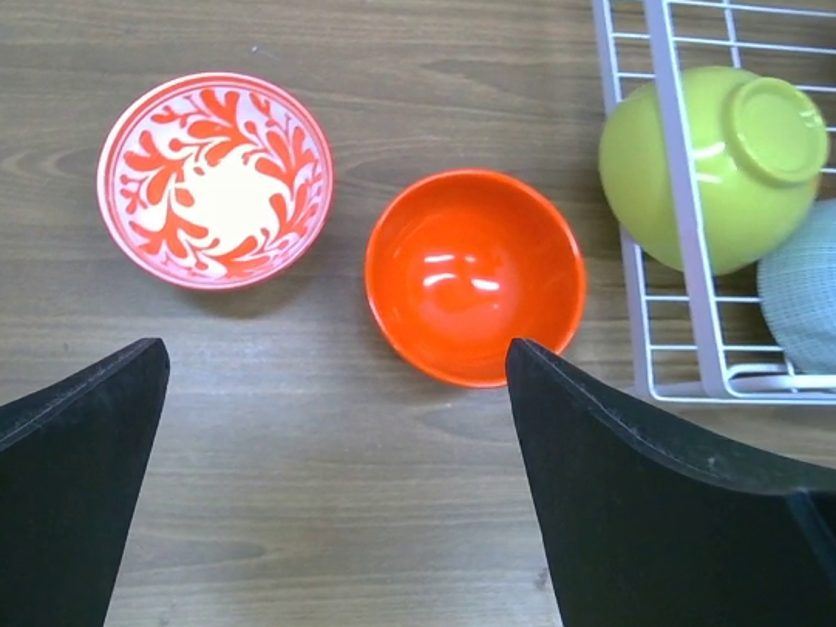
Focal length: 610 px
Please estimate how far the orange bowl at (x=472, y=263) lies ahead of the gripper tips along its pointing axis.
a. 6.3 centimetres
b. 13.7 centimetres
b
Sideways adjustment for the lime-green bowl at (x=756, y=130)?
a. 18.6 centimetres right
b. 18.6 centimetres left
a
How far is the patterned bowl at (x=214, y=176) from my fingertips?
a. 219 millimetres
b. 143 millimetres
a
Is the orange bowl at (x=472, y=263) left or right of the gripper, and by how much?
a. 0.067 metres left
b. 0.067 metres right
b
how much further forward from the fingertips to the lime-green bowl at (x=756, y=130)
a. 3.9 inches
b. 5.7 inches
b
